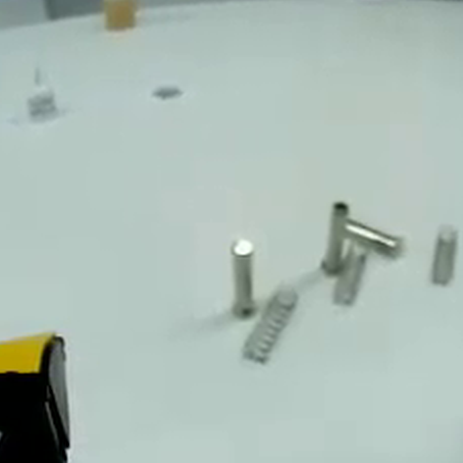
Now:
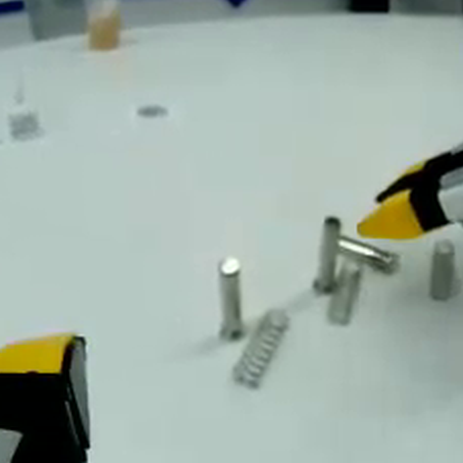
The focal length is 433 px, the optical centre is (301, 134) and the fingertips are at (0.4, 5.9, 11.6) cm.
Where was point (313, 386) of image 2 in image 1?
[318, 363]
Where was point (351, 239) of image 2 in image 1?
[358, 224]
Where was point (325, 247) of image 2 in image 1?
[333, 231]
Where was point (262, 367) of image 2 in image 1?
[270, 344]
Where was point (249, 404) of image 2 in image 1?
[256, 381]
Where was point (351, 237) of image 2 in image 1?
[358, 222]
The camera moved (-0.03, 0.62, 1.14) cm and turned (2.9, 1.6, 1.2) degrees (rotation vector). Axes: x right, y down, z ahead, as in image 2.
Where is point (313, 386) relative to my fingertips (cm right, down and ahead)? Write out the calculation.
In image 1: (318, 363)
Lens distortion: too large to triangulate
Depth ≈ 21.5 cm
Right of the camera ≈ 0.6 cm
Down from the camera ≈ 14.2 cm
Offset = (right, down, depth) - fingertips = (0.6, 14.2, 21.5) - (0.4, 5.9, 11.6) = (0.2, 8.3, 9.9) cm
Is that point where the fingertips would close? no
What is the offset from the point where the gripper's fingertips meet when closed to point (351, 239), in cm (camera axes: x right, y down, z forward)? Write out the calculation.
In image 1: (358, 224)
Lens distortion: small
With the camera's turn undone = (358, 224) rotated by (-2.9, -1.6, -1.2) degrees = (348, 246)
Parallax in y = 246 - 239 = 7 px, too small to triangulate
Depth ≈ 32.7 cm
Right of the camera ≈ 3.9 cm
Down from the camera ≈ 8.1 cm
Offset = (right, down, depth) - fingertips = (3.9, 8.1, 32.7) - (0.4, 5.9, 11.6) = (3.5, 2.2, 21.1) cm
Is that point where the fingertips would close? no
